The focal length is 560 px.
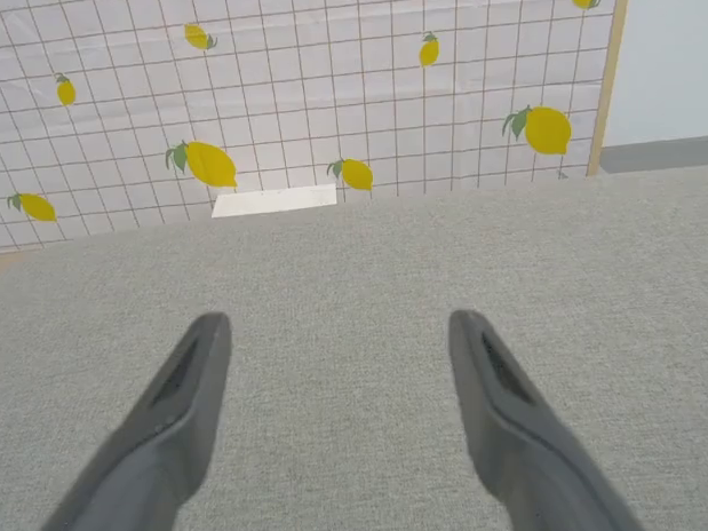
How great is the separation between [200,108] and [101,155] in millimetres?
203

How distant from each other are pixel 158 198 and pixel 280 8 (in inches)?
15.70

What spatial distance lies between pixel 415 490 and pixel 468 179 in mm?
833

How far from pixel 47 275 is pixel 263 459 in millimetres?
293

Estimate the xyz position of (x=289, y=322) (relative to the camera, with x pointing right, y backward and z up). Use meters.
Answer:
(-0.042, -0.360, -0.036)

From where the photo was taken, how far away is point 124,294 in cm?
40.8

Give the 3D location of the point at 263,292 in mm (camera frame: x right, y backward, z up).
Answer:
(-64, -389, -18)

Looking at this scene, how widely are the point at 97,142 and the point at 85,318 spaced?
26.18 inches

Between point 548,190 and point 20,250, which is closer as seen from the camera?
point 548,190

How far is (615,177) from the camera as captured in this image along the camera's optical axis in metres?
0.524

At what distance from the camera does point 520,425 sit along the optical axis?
8.5cm

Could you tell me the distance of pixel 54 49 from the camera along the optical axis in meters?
0.860

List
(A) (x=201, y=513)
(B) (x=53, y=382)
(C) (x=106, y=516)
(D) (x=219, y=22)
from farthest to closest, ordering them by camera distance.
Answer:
(D) (x=219, y=22)
(B) (x=53, y=382)
(A) (x=201, y=513)
(C) (x=106, y=516)

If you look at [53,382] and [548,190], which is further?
[548,190]

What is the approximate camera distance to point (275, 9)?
0.858m

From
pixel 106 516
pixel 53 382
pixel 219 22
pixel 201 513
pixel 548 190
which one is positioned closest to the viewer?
pixel 106 516

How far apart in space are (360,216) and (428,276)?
4.59 inches

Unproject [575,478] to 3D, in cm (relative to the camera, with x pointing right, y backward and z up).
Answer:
(3.0, -7.5, -2.9)

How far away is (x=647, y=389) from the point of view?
29.3 cm

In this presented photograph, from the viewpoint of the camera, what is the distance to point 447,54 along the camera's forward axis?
91.5cm

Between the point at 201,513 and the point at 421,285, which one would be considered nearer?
the point at 201,513

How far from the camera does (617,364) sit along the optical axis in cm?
30.7

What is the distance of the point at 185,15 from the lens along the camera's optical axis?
850 millimetres
